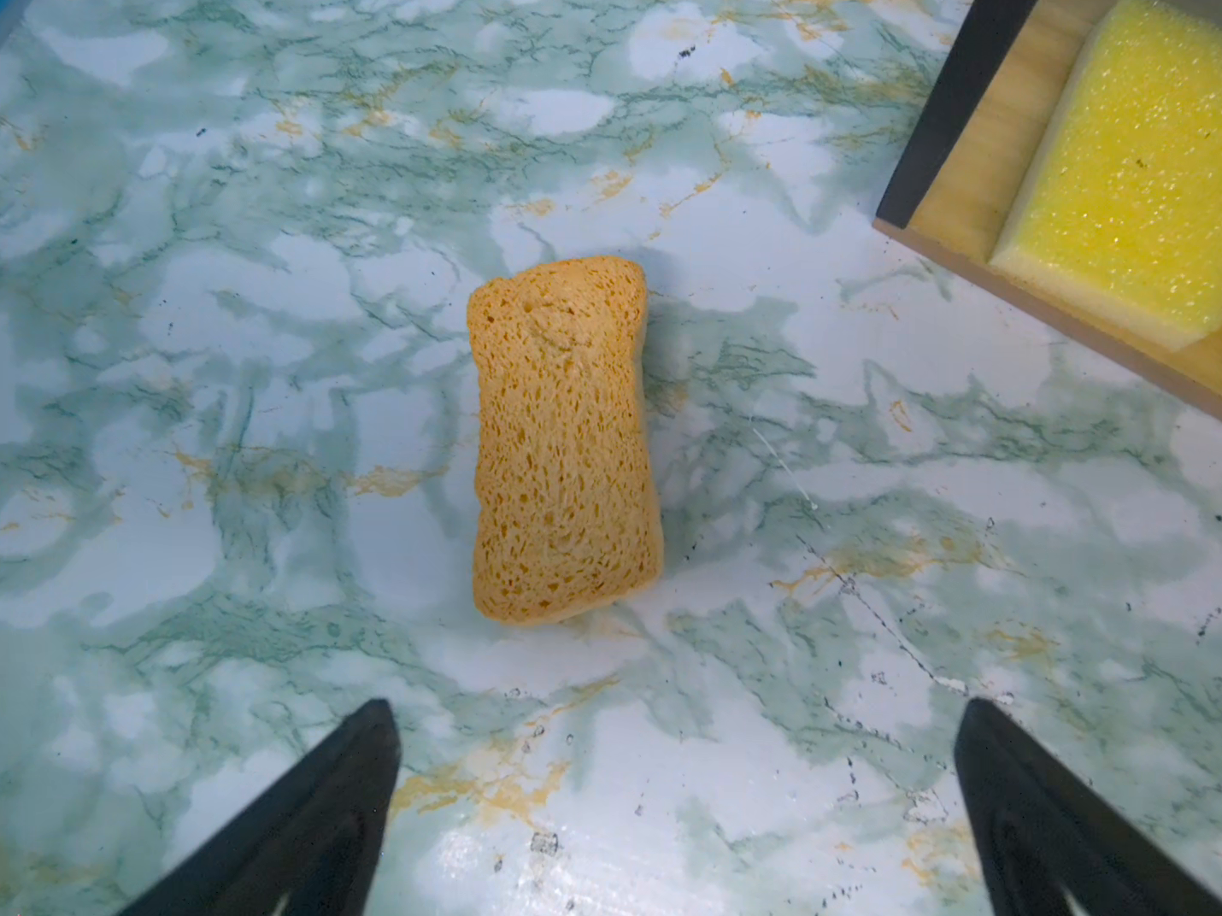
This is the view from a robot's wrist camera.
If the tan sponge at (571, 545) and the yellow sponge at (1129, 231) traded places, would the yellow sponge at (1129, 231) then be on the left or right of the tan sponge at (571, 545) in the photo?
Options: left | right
left
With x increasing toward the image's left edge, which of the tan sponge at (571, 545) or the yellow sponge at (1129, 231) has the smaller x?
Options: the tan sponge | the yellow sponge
the yellow sponge
